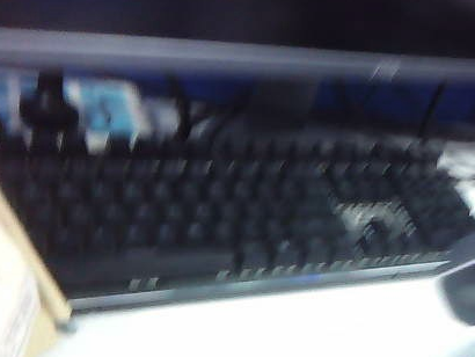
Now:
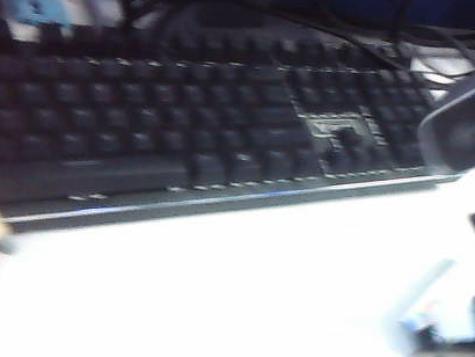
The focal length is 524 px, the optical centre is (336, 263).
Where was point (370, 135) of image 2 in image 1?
[401, 222]
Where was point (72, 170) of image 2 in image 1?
[132, 259]
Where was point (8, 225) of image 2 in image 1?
[74, 308]
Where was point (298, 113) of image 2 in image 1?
[335, 204]
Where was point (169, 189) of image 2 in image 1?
[218, 274]
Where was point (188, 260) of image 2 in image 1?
[231, 340]
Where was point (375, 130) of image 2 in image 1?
[406, 218]
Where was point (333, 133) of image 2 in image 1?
[366, 222]
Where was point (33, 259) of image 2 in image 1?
[92, 339]
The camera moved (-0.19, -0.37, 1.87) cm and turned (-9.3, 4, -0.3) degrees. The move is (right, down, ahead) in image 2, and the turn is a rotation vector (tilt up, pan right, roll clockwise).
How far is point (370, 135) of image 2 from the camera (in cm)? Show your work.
In image 1: (401, 222)
Lens distortion: small
Without the rotation = (401, 222) rotated by (9.3, -4, 0.3) degrees = (366, 135)
Shift in x = 366 - 370 = -4 px, too small to triangulate
Depth ~ 41.3 cm
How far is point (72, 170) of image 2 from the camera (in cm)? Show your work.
In image 1: (132, 259)
Lens distortion: small
Without the rotation = (132, 259) rotated by (9.3, -4, 0.3) degrees = (85, 170)
Shift in x = 85 - 72 = 13 px
Pixels from centre = 85 - 336 = -251 px
Depth = (focal length * move right - pixels from centre * move ahead) / shift = (524 * (-0.19) - (-251) * 1.87) / 13 = (-99.56 - (-469.37)) / 13 = 369.81 / 13 = 28.4 cm
